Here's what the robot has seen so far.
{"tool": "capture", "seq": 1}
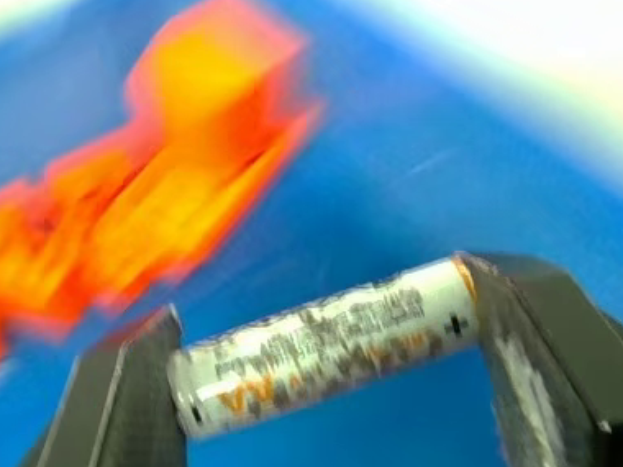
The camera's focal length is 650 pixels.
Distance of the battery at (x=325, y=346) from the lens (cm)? I'd say 9.2 cm.
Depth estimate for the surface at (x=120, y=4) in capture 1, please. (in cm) It's about 22.9 cm away.
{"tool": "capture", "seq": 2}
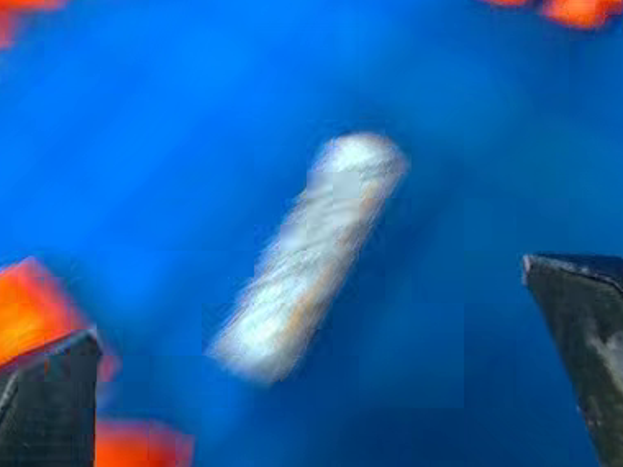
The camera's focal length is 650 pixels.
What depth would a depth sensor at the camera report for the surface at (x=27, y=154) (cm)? 17.7 cm from the camera.
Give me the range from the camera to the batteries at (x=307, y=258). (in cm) Roughly 14.8 cm.
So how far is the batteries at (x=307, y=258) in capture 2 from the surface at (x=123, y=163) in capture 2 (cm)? approx 6.0 cm
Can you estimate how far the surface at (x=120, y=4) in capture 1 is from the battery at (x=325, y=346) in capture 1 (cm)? Roughly 18.2 cm.
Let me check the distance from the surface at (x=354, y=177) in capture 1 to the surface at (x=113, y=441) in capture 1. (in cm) About 12.3 cm apart.
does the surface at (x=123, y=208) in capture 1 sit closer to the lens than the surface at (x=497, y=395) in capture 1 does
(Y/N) N
